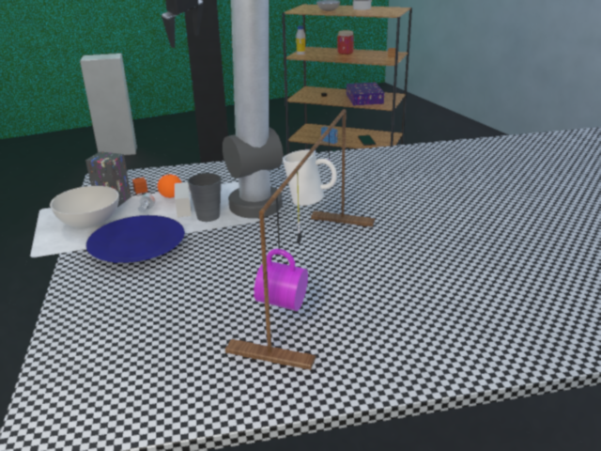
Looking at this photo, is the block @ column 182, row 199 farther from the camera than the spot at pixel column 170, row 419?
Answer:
yes
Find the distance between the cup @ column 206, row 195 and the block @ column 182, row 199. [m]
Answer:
Around 0.08 meters, point to point.
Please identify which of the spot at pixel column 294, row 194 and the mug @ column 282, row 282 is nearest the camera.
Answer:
The mug @ column 282, row 282 is closest.
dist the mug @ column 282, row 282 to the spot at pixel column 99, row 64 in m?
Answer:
Straight line: 3.38 meters.
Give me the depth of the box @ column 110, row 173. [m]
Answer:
Estimated at 1.53 meters.
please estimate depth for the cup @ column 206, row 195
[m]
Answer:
Looks like 1.44 meters.
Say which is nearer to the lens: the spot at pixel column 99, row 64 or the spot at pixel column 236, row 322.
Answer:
The spot at pixel column 236, row 322, it seems.
